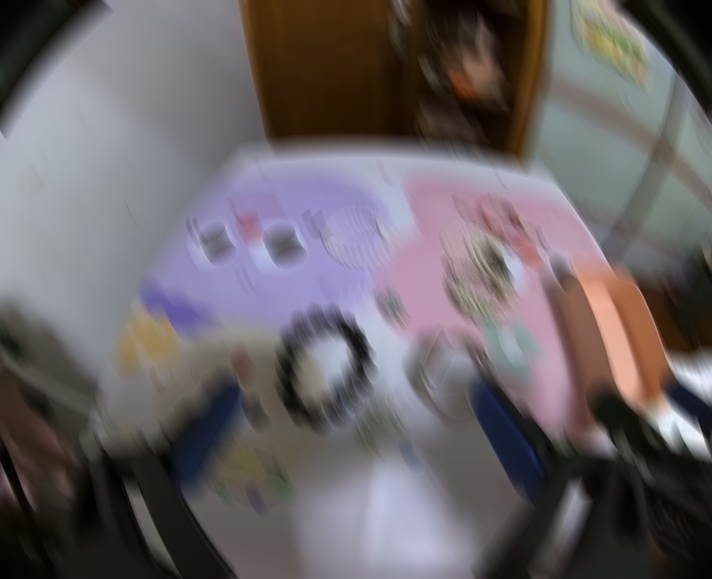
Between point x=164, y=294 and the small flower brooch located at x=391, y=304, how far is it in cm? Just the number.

27.4

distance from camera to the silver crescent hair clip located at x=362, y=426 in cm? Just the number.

19.6

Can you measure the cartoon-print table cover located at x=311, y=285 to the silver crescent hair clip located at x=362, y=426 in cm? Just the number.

14.9

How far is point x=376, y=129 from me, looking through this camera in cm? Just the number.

139.7

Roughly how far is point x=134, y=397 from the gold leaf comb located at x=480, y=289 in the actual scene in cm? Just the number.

38.7

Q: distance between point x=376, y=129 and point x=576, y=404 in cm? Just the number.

165.8

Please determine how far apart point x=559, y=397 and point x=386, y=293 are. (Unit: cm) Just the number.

20.3

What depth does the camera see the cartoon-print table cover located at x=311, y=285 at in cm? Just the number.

27.9

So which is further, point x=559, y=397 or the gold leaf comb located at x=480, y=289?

gold leaf comb located at x=480, y=289

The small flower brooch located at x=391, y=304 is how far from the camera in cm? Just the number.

25.4

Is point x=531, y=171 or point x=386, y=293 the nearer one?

point x=386, y=293

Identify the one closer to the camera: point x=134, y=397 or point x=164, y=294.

point x=134, y=397

